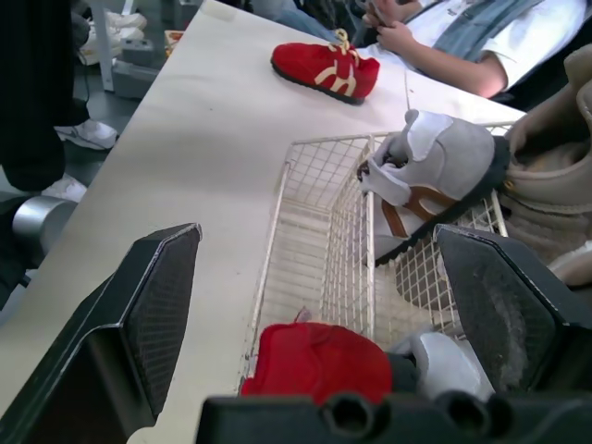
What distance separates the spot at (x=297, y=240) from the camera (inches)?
14.5 in
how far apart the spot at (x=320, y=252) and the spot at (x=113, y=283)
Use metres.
0.305 m
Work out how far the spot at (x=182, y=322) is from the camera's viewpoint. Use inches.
3.5 in
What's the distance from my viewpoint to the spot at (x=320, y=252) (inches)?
14.4 in
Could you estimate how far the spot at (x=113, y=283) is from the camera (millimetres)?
67 mm
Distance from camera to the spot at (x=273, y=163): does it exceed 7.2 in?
yes
